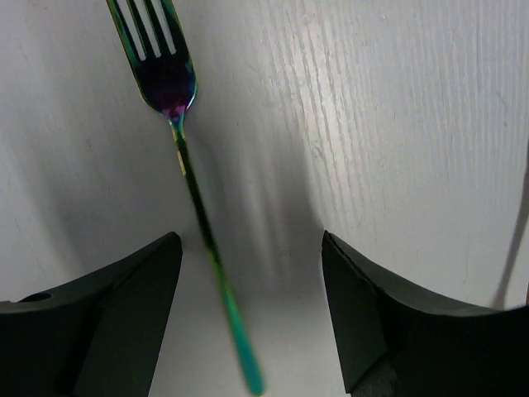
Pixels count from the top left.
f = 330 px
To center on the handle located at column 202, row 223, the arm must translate left.
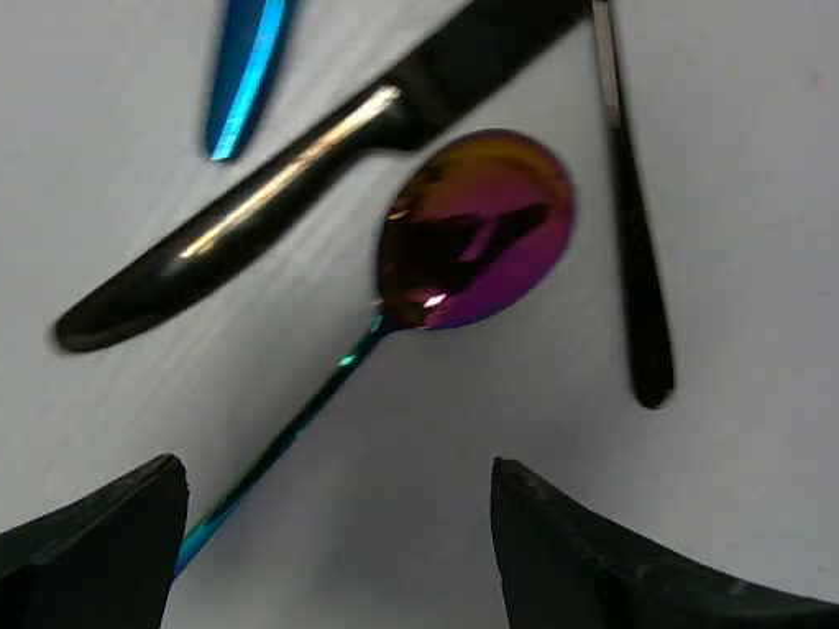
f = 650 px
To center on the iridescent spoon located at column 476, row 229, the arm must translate right.
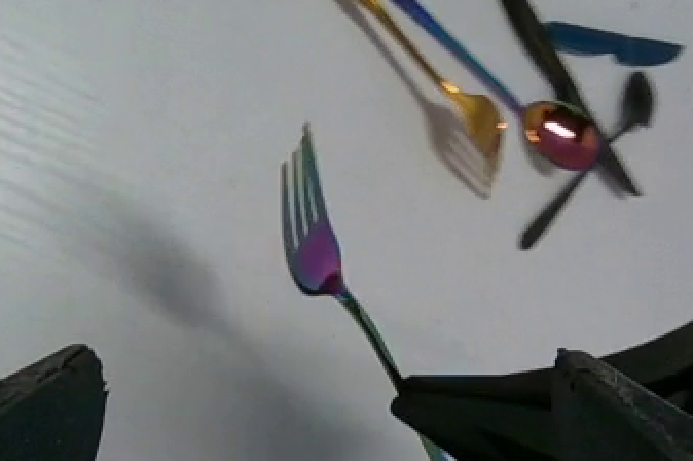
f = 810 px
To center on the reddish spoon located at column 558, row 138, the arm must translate right.
